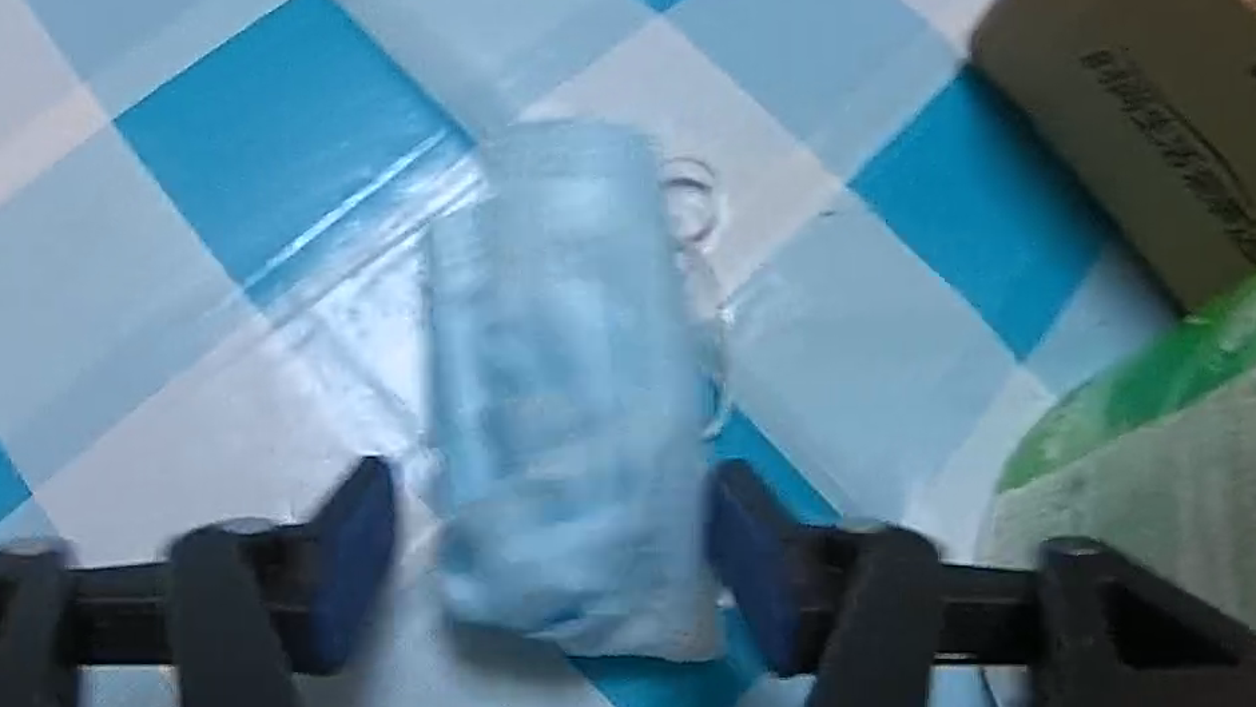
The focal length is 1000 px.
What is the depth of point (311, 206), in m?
0.20
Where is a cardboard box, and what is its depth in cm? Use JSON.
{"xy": [1133, 43], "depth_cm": 17.9}
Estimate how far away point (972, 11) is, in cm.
24.0
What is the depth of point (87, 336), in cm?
17.9
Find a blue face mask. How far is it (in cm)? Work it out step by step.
Pixel: (568, 398)
Edges: (432, 402), (701, 385)
Size in the image = √((701 - 432)² + (402 - 385)²) = 270 px
Actual size ≈ 4.3 cm
Depth = focal length × actual size / size in the image = 1000 × 4.3 / 270 = 15.9 cm
